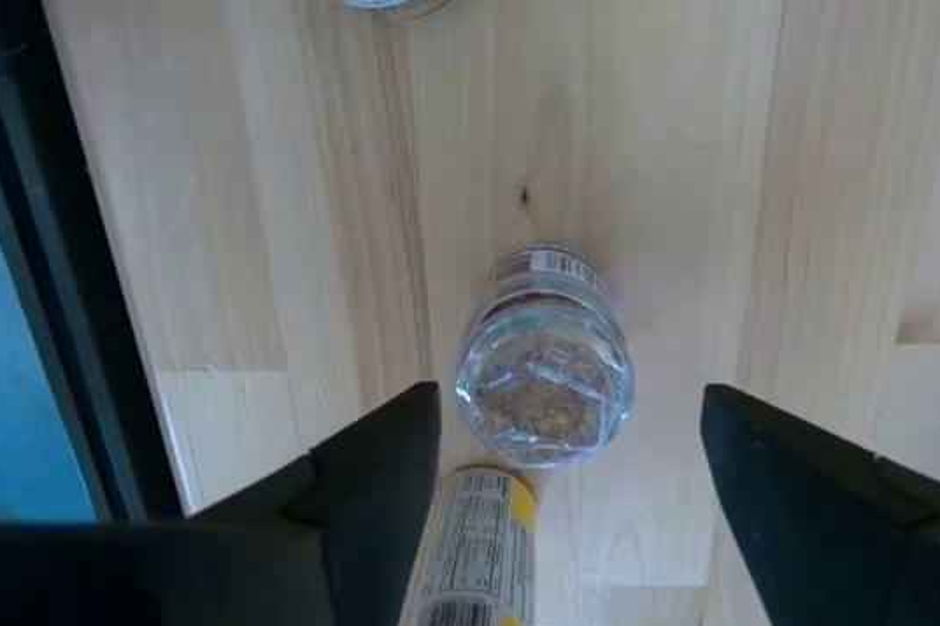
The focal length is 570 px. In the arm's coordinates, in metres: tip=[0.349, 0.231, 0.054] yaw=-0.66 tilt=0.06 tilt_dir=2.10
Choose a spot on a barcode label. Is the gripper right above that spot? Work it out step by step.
Barcode label: at (548, 262)
Where the gripper would land: (577, 392)
Offset right in the image ≈ -0.007 m
Offset up in the image ≈ 0.015 m
Image right, in the arm's axes = (cos(yaw), sin(yaw)) = (cos(-0.66), sin(-0.66)) = (0.790, -0.613)
Image up, in the arm's axes = (-sin(yaw), cos(yaw)) = (0.613, 0.790)
Move = offset right × image right + offset up × image up = -0.007 × (0.790, -0.613) + 0.015 × (0.613, 0.790) = (0.004, 0.016) m
New position = tip + move = (0.349, 0.231) + (0.004, 0.016) = (0.353, 0.247) m
Distance to move = √(0.004² + 0.016²) = 0.016 m
Lined up (within 0.02 m)? 0.016 < 0.02, so yes
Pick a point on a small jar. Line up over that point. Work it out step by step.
Small jar: at (544, 370)
Where the gripper would land: (577, 392)
Offset right in the image ≈ -0.007 m
Offset up in the image ≈ 0.004 m
Image right, in the arm's axes = (cos(yaw), sin(yaw)) = (cos(-0.66), sin(-0.66)) = (0.790, -0.613)
Image up, in the arm's axes = (-sin(yaw), cos(yaw)) = (0.613, 0.790)
Move = offset right × image right + offset up × image up = -0.007 × (0.790, -0.613) + 0.004 × (0.613, 0.790) = (-0.003, 0.007) m
New position = tip + move = (0.349, 0.231) + (-0.003, 0.007) = (0.346, 0.238) m
Distance to move = √((-0.003)² + 0.007²) = 0.008 m
Lined up already (within 0.02 m)? 0.008 < 0.02, so yes
